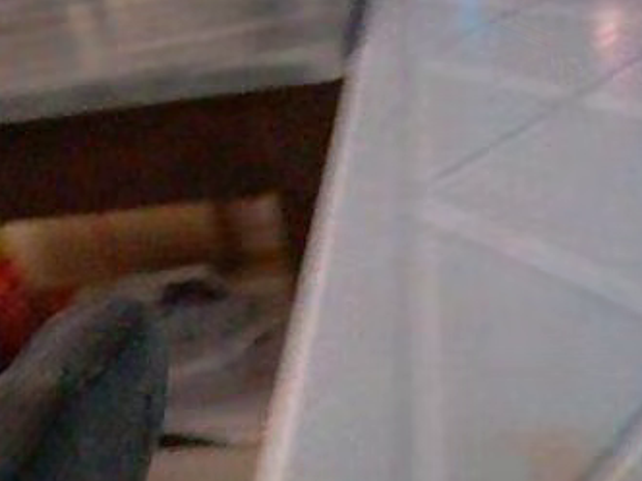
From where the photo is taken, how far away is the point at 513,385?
0.169 meters

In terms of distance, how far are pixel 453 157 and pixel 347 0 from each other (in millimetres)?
266

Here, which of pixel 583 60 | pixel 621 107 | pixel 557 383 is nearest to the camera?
pixel 557 383

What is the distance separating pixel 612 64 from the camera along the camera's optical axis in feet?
1.111

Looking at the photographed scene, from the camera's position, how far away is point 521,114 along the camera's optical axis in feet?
0.998

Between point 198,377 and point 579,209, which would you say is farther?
point 198,377

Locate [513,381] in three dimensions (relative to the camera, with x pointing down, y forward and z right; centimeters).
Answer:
(3.1, 17.0, 4.3)

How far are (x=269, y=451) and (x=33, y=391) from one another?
0.332ft

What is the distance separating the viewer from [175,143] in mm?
469

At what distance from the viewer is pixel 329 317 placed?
8.11 inches

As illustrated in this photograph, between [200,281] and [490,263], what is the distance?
0.815 m

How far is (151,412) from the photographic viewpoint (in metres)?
0.096

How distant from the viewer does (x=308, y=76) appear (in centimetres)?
43.1

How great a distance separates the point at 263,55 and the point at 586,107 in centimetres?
19.6

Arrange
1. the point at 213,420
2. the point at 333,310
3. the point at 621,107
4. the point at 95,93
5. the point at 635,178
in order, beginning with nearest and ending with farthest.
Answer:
the point at 333,310 < the point at 635,178 < the point at 621,107 < the point at 95,93 < the point at 213,420

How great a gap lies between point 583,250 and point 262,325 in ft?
2.579

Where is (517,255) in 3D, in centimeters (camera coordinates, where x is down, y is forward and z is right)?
(0.4, 21.5, 5.4)

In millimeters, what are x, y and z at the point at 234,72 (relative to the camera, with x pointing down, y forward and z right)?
(-90, 435, -46)

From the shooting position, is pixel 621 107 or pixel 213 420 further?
pixel 213 420

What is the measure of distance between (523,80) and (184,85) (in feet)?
0.625

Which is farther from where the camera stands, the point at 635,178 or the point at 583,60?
the point at 583,60

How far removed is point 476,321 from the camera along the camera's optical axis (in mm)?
192

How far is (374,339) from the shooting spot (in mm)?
193
